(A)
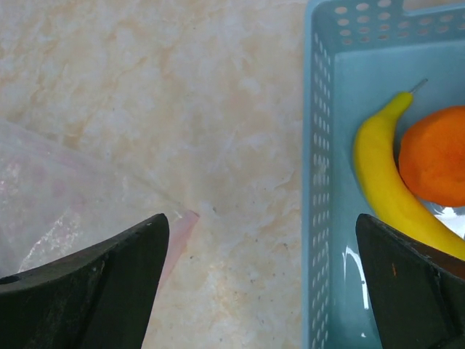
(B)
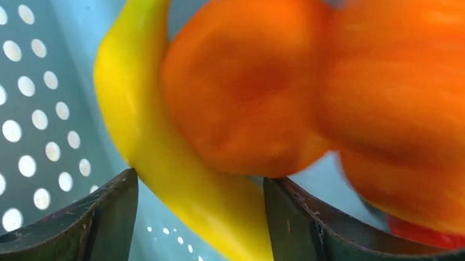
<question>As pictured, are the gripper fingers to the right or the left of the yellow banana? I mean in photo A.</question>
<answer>left</answer>
